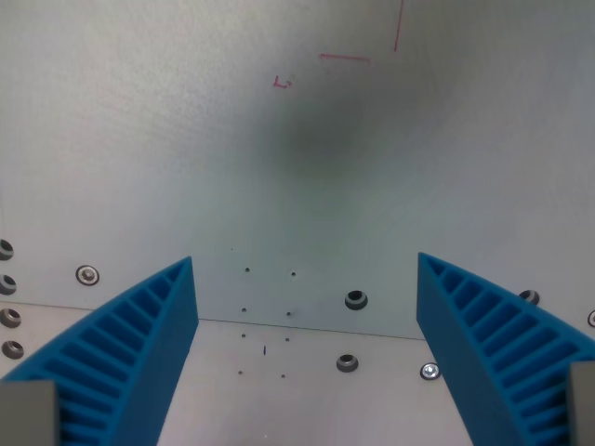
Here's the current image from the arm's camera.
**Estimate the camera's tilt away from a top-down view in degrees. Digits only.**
24

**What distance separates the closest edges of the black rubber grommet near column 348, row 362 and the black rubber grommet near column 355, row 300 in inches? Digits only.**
1.8

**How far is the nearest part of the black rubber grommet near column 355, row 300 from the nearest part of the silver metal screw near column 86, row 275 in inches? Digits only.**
7.7

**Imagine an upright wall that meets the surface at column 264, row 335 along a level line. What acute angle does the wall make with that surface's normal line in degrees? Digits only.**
0

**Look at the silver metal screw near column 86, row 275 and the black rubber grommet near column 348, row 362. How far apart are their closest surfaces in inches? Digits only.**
8.1

